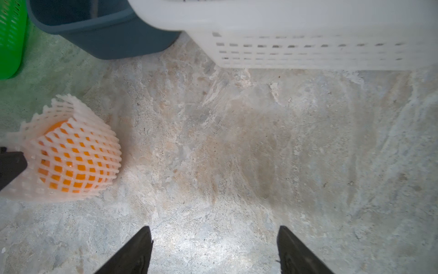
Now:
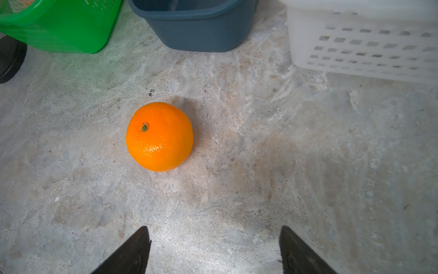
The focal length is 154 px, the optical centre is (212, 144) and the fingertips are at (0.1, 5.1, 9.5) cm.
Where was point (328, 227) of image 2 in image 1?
[265, 217]
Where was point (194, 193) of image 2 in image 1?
[143, 212]
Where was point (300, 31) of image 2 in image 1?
[199, 38]
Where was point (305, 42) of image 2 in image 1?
[209, 48]
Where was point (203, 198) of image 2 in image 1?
[153, 216]
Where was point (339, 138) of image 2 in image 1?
[266, 132]
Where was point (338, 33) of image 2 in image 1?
[228, 40]
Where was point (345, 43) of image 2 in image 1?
[240, 46]
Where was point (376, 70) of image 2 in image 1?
[283, 63]
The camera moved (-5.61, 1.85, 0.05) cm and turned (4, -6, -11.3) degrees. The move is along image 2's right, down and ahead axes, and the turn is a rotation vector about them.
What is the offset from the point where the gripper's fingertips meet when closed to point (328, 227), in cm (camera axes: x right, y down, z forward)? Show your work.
In image 1: (265, 217)
Lens distortion: small
Without the rotation = (265, 217) rotated by (-4, 6, 11.3) degrees = (268, 245)
Shift in x = 268 - 328 = -60 px
Pixels from centre = 268 - 212 = 56 px
Depth = (focal length * move right - pixels from centre * move ahead) / shift = (154 * (-5.61) - 56 * 0.05) / (-60) = (-863.94 - 2.8) / (-60) = -866.74 / (-60) = 14.4 cm
Right of the camera ≈ 10.9 cm
Down from the camera ≈ 7.2 cm
From the fingertips = (right, down, depth) - fingertips = (10.9, 7.2, 14.4) - (0.1, 5.1, 9.5) = (10.8, 2.1, 4.9) cm
Is that point where the fingertips would close? no
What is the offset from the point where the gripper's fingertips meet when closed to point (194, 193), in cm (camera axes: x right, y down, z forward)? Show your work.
In image 1: (143, 212)
Lens distortion: small
Without the rotation = (143, 212) rotated by (-4, 6, 11.3) degrees = (147, 209)
Shift in x = 147 - 194 = -47 px
Pixels from centre = 147 - 212 = -65 px
Depth = (focal length * move right - pixels from centre * move ahead) / shift = (154 * (-5.61) - (-65) * 0.05) / (-47) = (-863.94 - (-3.25)) / (-47) = -860.69 / (-47) = 18.3 cm
Right of the camera ≈ -2.2 cm
Down from the camera ≈ 5.4 cm
From the fingertips = (right, down, depth) - fingertips = (-2.2, 5.4, 18.3) - (0.1, 5.1, 9.5) = (-2.3, 0.3, 8.8) cm
Is that point where the fingertips would close? no
